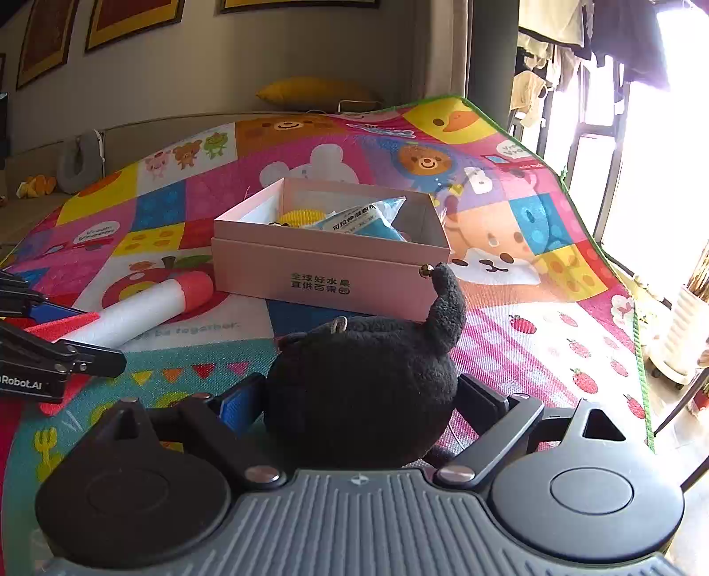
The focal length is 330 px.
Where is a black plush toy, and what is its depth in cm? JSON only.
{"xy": [364, 377], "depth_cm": 10.8}
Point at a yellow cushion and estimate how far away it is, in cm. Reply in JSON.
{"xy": [310, 91], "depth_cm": 93.4}
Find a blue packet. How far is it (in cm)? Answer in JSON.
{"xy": [368, 217], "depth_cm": 29.5}
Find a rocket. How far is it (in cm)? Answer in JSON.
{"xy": [146, 306], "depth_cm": 20.2}
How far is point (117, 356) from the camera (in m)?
0.16
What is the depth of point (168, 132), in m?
1.02
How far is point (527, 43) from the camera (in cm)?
136.5
